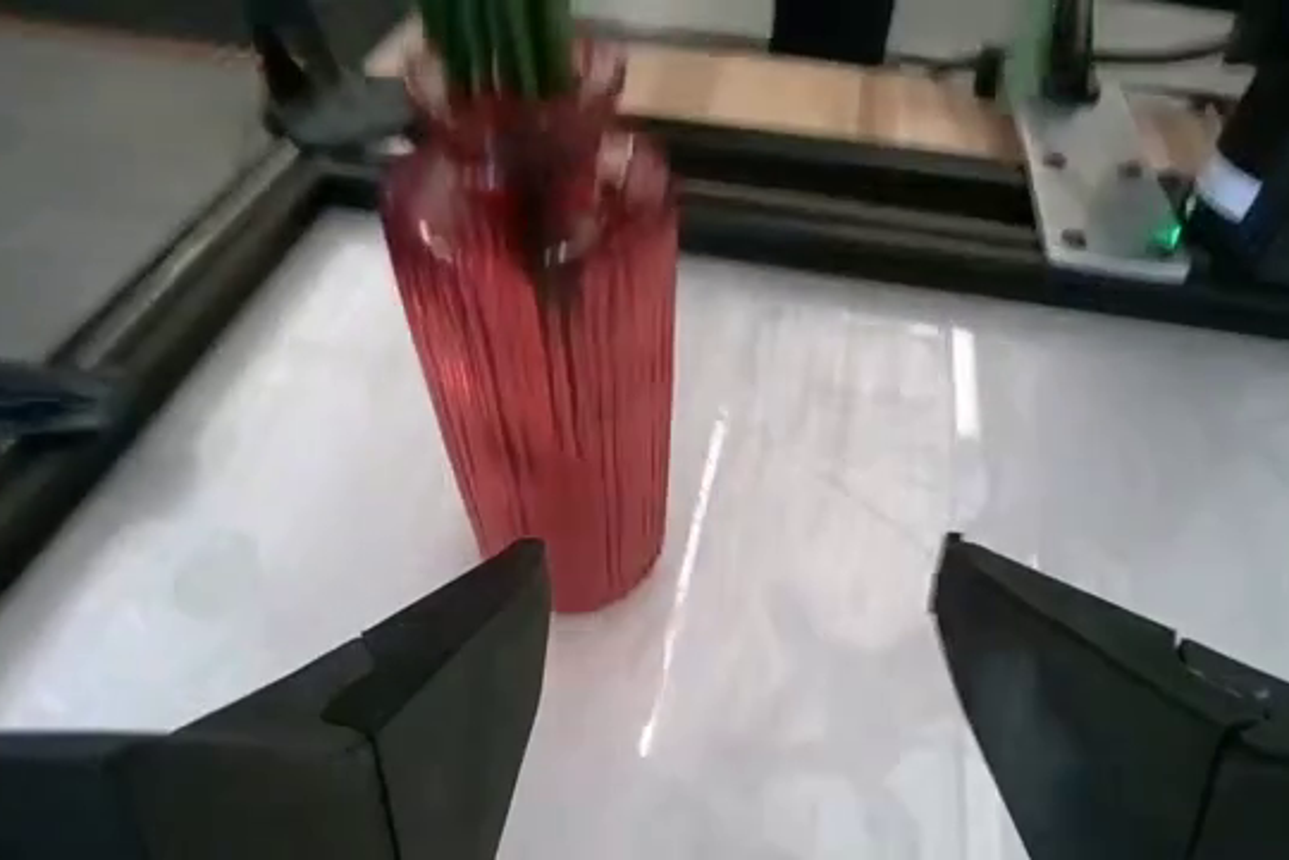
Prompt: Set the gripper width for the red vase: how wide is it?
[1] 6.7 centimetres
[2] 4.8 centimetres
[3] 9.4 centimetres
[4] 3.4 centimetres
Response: [2]

